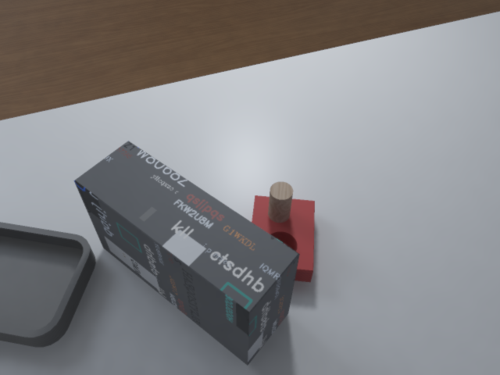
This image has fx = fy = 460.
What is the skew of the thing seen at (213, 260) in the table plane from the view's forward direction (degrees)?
53 deg
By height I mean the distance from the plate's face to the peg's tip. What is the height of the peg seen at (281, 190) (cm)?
3.7 centimetres
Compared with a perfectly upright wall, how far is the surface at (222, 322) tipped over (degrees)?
0 deg
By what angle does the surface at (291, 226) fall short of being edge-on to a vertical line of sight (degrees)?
90 deg
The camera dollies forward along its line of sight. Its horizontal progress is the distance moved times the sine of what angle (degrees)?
39 deg
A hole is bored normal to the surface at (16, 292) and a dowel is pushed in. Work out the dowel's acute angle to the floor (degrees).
90 deg
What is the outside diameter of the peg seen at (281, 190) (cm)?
2.2 centimetres
